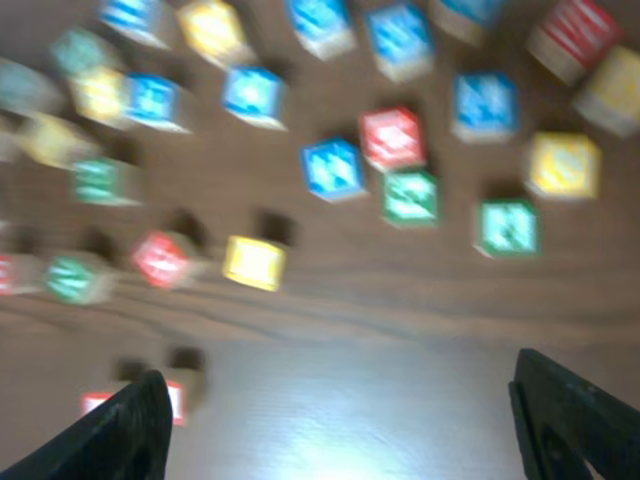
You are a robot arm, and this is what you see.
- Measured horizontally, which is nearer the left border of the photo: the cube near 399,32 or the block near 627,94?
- the cube
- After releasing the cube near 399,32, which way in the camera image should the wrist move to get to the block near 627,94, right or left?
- right
